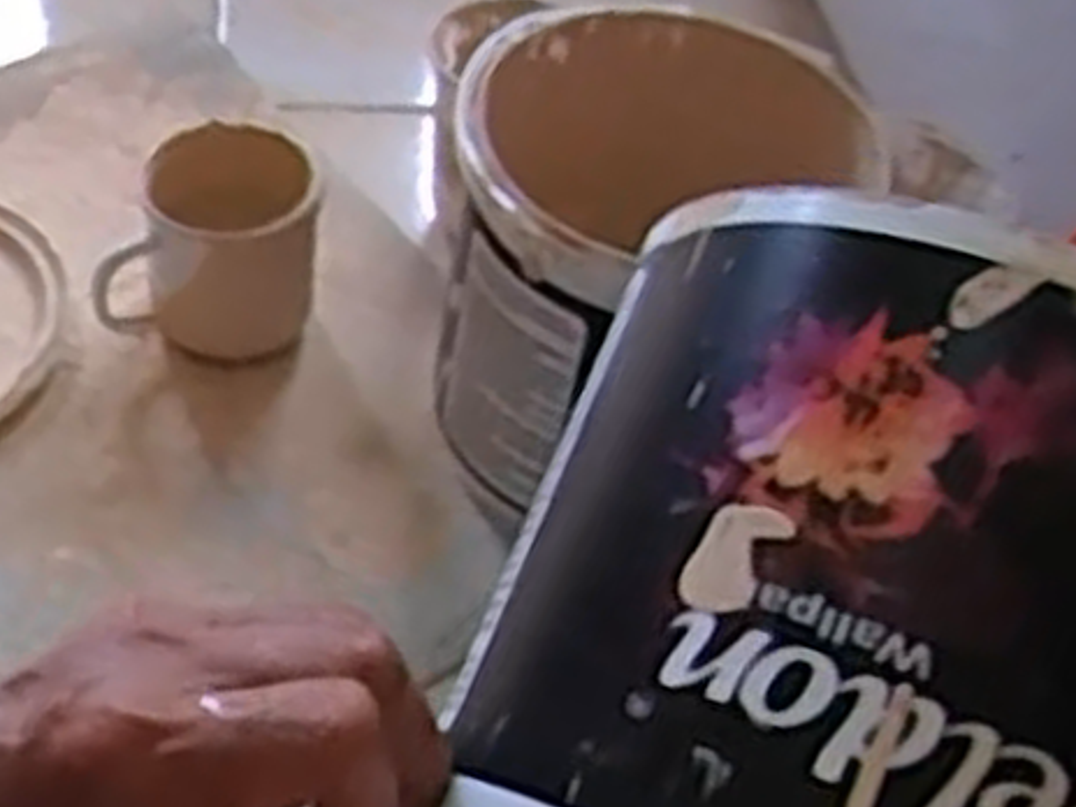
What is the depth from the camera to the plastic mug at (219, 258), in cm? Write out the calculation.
Opposite edges: (209, 121), (208, 363)
True span across the view ≈ 12.2 cm
Apparent span = sqrt((209 - 208)^2 + (363 - 121)^2) = 242 px
Focal length ≈ 1720 px
Depth = focal length * true span / apparent span = 1720 * 12.2 / 242 = 86.7 cm
